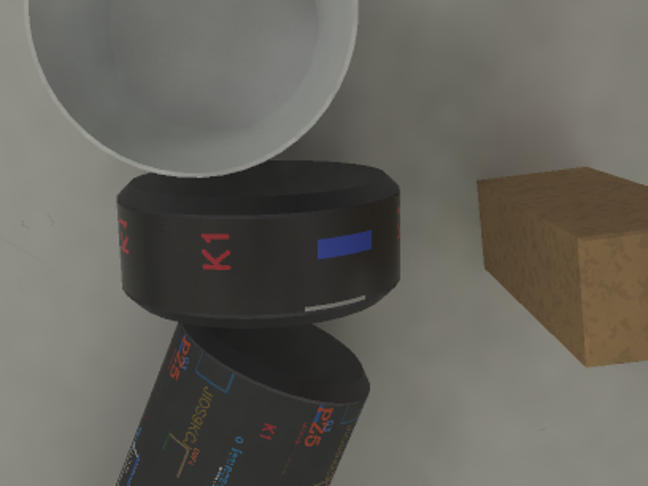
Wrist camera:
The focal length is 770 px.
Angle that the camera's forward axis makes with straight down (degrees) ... 13
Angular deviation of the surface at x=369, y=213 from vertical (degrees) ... 45
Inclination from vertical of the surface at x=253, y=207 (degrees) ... 46
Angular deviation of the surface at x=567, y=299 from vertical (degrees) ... 0
